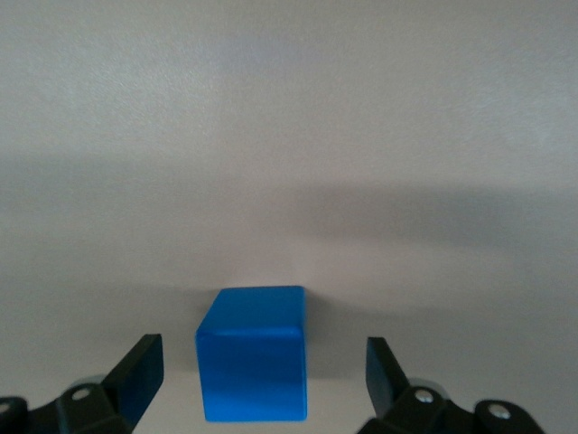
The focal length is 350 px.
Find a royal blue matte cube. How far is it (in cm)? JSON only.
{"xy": [254, 353], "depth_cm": 15.9}
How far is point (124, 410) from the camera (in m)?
0.12
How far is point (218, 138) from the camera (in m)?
0.18
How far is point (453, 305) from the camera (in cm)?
19.7
